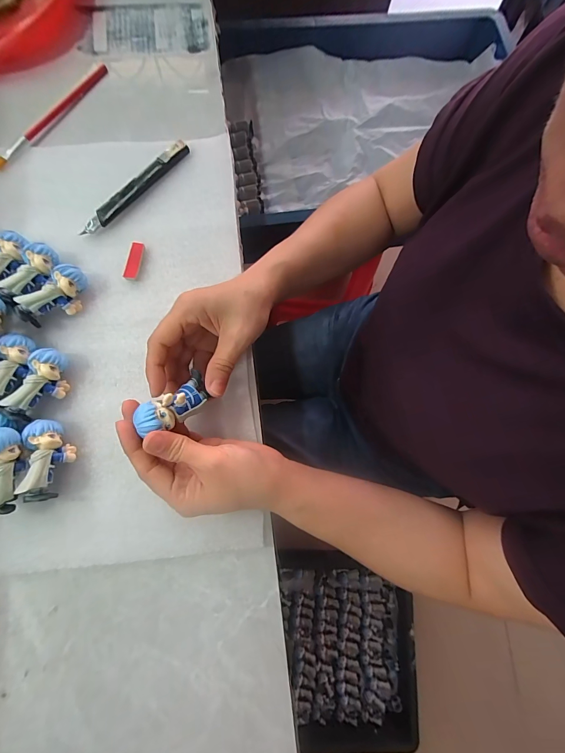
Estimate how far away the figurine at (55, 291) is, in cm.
29.6
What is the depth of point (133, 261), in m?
0.319
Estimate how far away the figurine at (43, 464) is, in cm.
26.6
